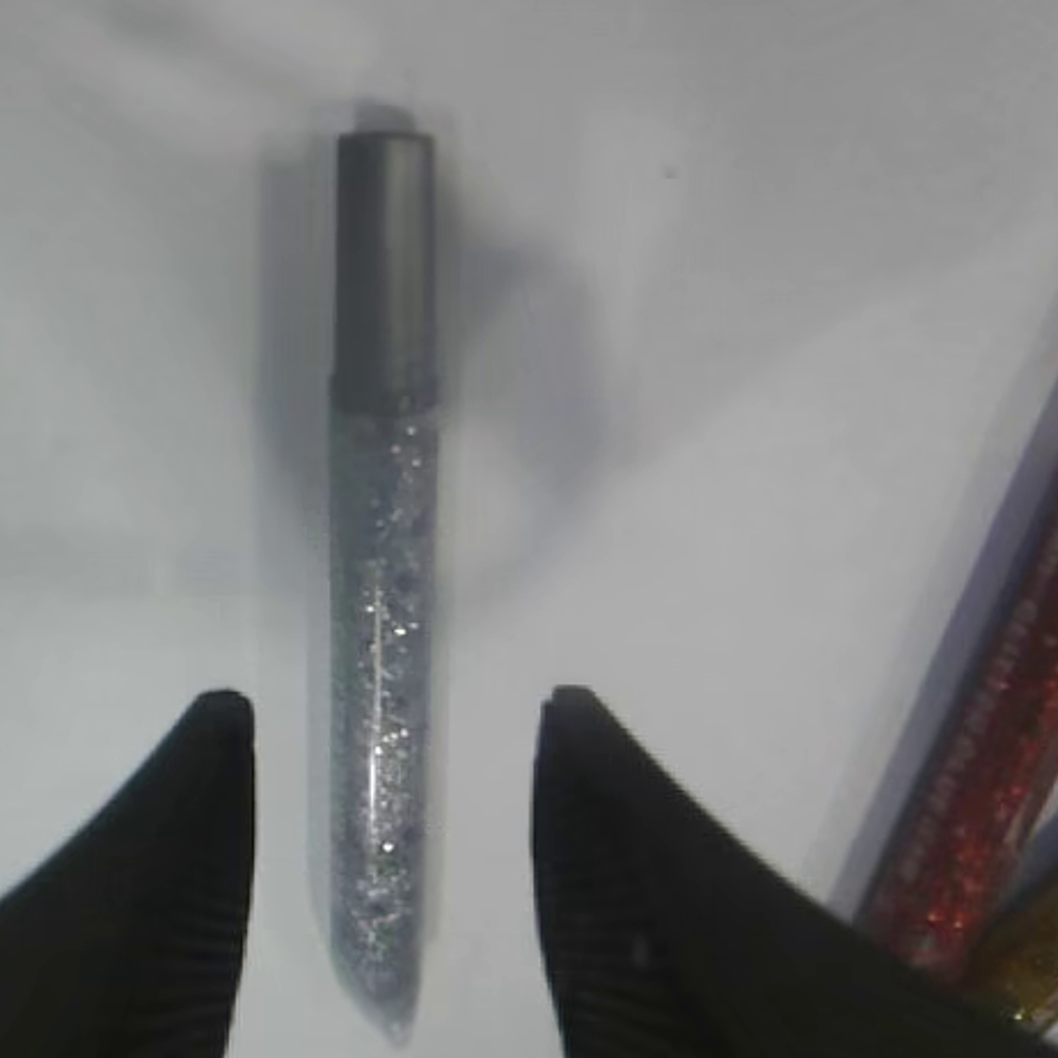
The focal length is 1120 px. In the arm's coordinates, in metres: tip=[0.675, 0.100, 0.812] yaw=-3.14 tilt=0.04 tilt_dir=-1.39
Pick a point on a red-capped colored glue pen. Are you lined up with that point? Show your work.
Red-capped colored glue pen: at (1038, 669)
Going straight down, the gripper lands at: (397, 646)
Offset right in the image ≈ 0.086 m
Offset up in the image ≈ -0.002 m
Image right, in the arm's axes = (cos(yaw), sin(yaw)) = (cos(-3.14), sin(-3.14)) = (-1.000, -0.002)
Image up, in the arm's axes = (-sin(yaw), cos(yaw)) = (0.002, -1.000)
Move = offset right × image right + offset up × image up = 0.086 × (-1.000, -0.002) + (-0.002) × (0.002, -1.000) = (-0.086, 0.002) m
Goal = tip + move = (0.675, 0.100) + (-0.086, 0.002) = (0.589, 0.102) m
Distance to move = √((-0.086)² + 0.002²) = 0.086 m
Lined up (within 0.02 m)? 0.086 ≥ 0.02, so no
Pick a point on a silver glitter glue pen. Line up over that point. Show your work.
Silver glitter glue pen: at (385, 349)
Going straight down, the gripper lands at: (397, 646)
Offset right in the image ≈ -0.002 m
Offset up in the image ≈ 0.042 m
Image right, in the arm's axes = (cos(yaw), sin(yaw)) = (cos(-3.14), sin(-3.14)) = (-1.000, -0.002)
Image up, in the arm's axes = (-sin(yaw), cos(yaw)) = (0.002, -1.000)
Move = offset right × image right + offset up × image up = -0.002 × (-1.000, -0.002) + 0.042 × (0.002, -1.000) = (0.002, -0.042) m
Goal = tip + move = (0.675, 0.100) + (0.002, -0.042) = (0.677, 0.058) m
Distance to move = √(0.002² + (-0.042)²) = 0.042 m
Lined up to begin with (within 0.02 m)? 0.042 ≥ 0.02, so no
